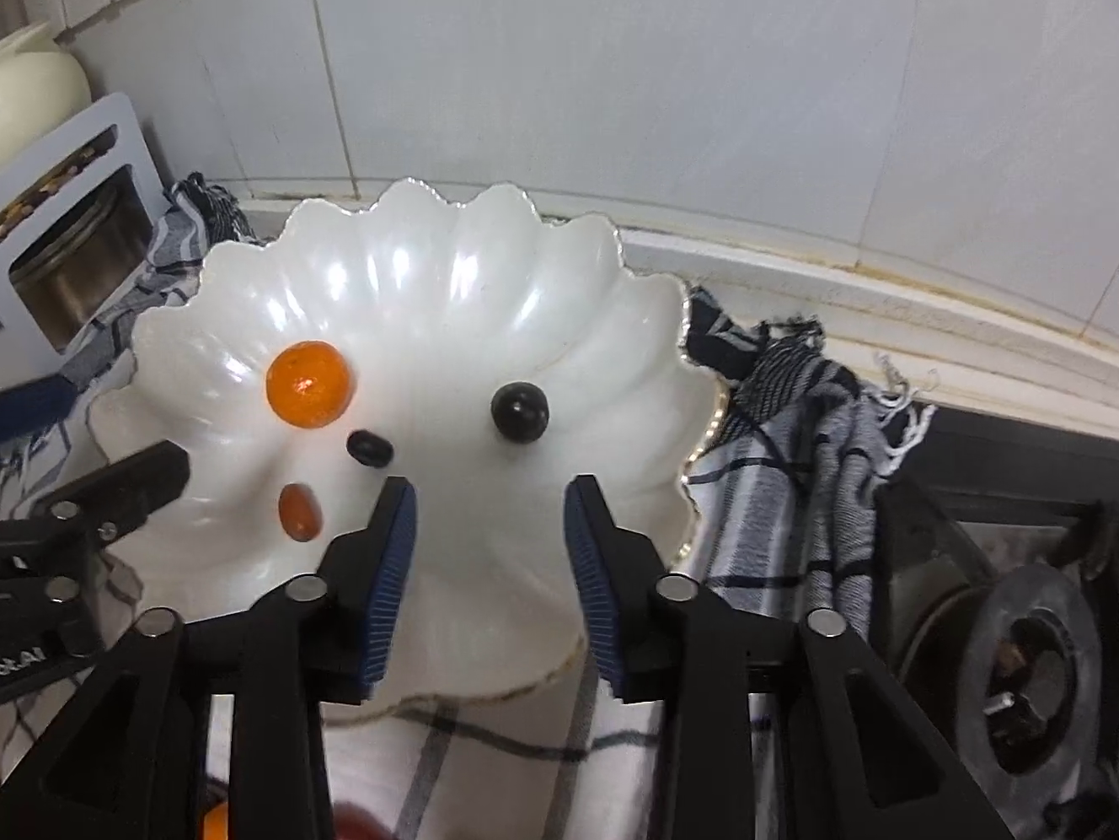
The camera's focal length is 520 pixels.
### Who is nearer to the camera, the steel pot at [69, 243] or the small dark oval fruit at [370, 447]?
the small dark oval fruit

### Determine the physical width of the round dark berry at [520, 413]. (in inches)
about 1.1 in

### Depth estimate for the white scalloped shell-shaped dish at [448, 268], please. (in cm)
about 30.7 cm

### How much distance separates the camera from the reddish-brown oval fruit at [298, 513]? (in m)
about 0.212 m

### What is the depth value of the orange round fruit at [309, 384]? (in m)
about 0.242 m

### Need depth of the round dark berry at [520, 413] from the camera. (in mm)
about 234 mm

